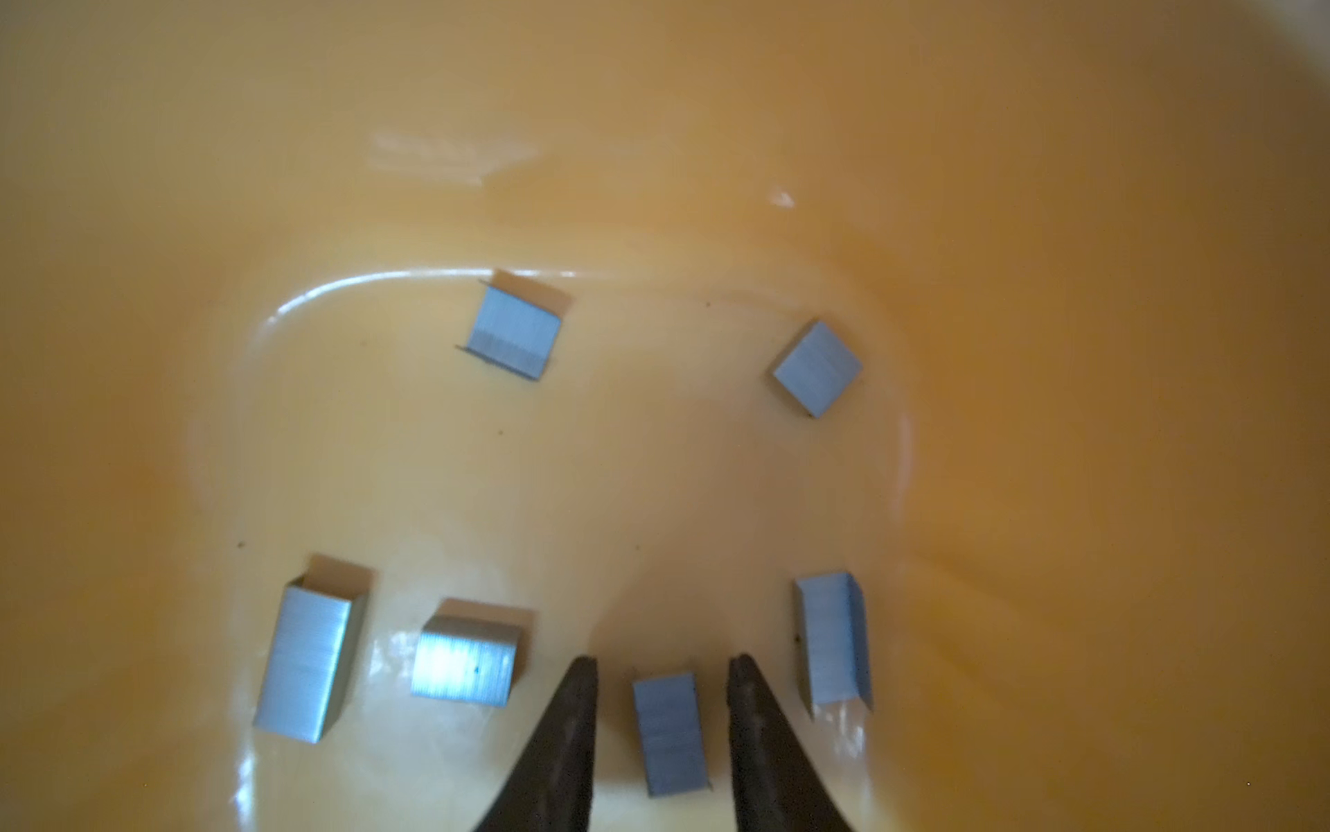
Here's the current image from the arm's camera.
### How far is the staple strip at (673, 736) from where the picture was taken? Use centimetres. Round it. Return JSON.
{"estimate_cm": 9}

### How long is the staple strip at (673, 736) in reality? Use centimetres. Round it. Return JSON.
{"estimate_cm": 2}

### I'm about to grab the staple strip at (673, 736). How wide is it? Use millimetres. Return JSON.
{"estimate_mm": 13}

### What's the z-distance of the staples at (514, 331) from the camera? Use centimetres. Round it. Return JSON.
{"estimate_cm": 9}

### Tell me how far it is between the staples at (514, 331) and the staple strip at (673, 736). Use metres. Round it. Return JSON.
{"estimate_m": 0.08}

